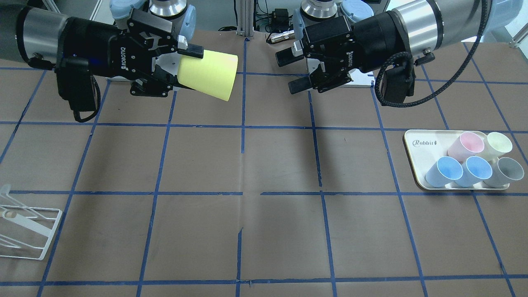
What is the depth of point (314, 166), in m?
0.911
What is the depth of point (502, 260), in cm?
79.3
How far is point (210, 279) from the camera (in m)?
0.735
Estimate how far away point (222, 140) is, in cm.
94.1
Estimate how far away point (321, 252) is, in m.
0.778
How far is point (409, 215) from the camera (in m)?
0.840
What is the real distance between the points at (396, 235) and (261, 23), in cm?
195.9
